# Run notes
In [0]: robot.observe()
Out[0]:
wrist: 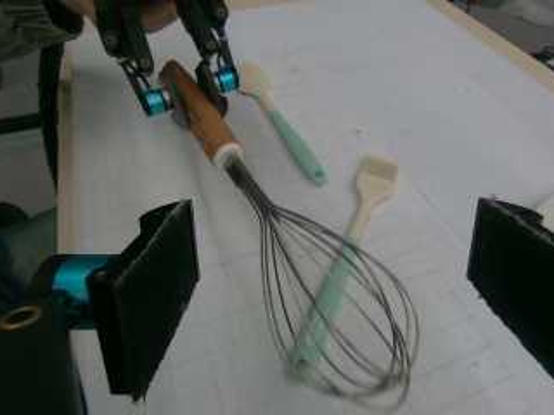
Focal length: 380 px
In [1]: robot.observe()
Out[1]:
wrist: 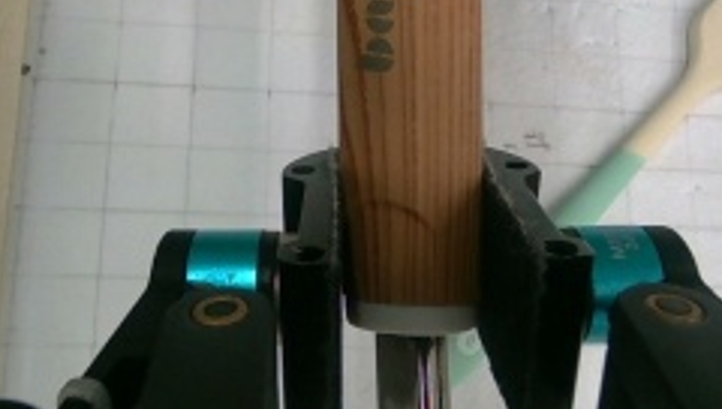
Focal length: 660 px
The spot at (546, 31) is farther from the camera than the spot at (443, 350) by 0.131 m.
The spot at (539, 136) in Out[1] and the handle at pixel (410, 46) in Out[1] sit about 0.146 m from each other.
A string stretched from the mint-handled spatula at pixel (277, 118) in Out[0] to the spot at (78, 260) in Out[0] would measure 0.314 m.
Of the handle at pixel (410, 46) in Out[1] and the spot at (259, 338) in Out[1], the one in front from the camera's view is the spot at (259, 338) in Out[1].
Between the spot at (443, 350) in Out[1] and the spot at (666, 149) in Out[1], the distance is 0.166 m.
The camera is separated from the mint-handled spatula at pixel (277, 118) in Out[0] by 0.376 m.
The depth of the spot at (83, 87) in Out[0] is 0.418 m.
